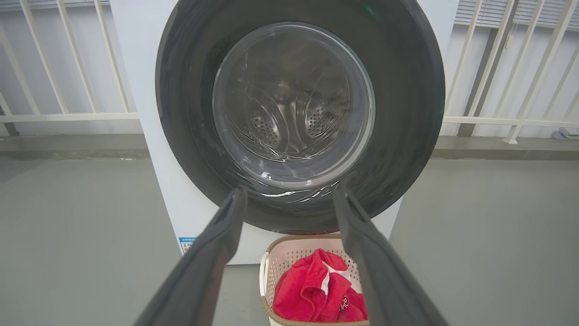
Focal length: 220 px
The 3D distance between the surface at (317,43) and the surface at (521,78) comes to 1545 millimetres.
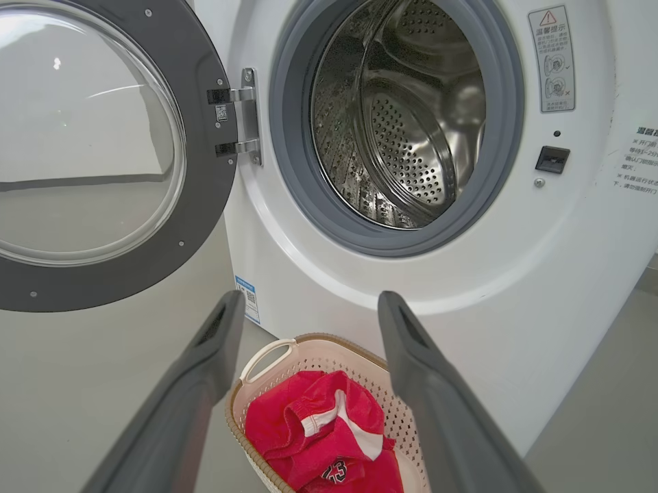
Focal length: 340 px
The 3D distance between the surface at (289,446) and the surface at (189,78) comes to 481 millimetres.
